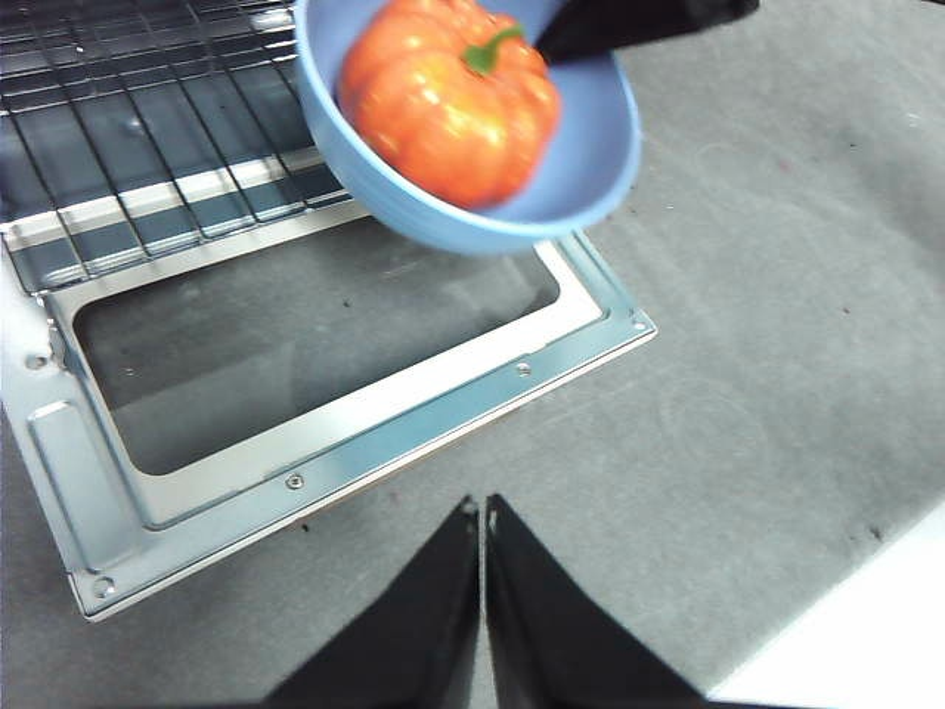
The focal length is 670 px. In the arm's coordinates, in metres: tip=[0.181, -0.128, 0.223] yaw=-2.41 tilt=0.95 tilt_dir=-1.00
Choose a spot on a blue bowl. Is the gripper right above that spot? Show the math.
Blue bowl: at (576, 176)
Spot straight below the gripper: (382, 674)
Gap right in the picture: about 0.056 m
Gap up in the picture: about 0.181 m
Picture right, in the arm's axes = (cos(yaw), sin(yaw)) = (cos(-2.41), sin(-2.41)) = (-0.744, -0.668)
Picture up, in the arm's axes = (-sin(yaw), cos(yaw)) = (0.668, -0.744)
Move = gap right * picture right + gap up * picture up = 0.056 * (-0.744, -0.668) + 0.181 * (0.668, -0.744) = (0.079, -0.172) m
Goal = tip + move = (0.181, -0.128) + (0.079, -0.172) = (0.260, -0.300) m
Distance to move = sqrt(0.079^2 + (-0.172)^2) = 0.189 m
Lined up (within 0.02 m)? 0.189 >= 0.02, so no
